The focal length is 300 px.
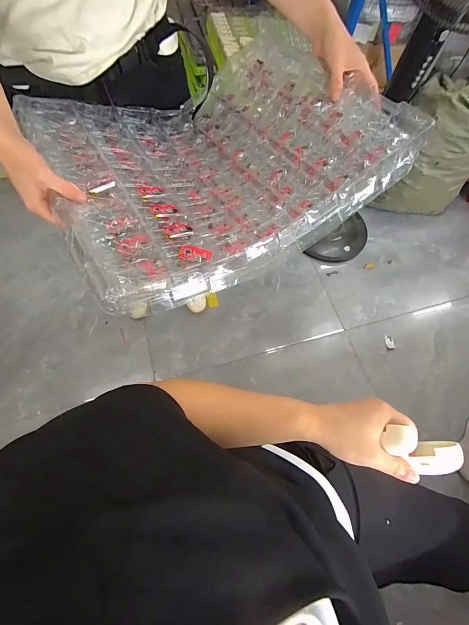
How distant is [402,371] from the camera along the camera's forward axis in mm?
1161

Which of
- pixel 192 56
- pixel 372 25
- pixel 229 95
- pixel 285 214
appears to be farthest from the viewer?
pixel 192 56

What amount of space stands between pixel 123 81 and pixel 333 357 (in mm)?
1090

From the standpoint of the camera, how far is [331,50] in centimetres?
44.5

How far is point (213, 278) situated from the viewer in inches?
14.90

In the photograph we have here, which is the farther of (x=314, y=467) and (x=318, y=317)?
(x=318, y=317)

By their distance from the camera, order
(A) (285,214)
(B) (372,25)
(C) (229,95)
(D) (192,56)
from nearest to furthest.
(A) (285,214)
(C) (229,95)
(B) (372,25)
(D) (192,56)

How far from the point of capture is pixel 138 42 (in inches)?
17.75

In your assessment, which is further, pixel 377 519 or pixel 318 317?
pixel 318 317

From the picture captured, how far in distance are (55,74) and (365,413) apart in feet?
2.032

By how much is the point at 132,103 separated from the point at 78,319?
2.981 feet

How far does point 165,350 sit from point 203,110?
0.833 m

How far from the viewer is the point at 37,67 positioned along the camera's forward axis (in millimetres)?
430

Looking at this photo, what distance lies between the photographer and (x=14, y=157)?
334mm

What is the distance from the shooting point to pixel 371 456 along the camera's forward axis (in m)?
0.306

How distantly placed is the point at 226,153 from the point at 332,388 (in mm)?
927

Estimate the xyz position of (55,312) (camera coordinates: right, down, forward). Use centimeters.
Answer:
(-71.4, -0.1, 118.8)

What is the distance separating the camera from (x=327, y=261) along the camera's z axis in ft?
4.544

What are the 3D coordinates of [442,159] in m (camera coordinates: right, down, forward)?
(0.837, -0.618, 1.196)

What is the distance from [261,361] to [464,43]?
5.931 feet

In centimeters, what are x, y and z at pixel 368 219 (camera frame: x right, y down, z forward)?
(68.1, -47.4, 151.2)

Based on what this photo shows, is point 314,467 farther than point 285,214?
Yes

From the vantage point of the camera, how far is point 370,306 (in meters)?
1.308
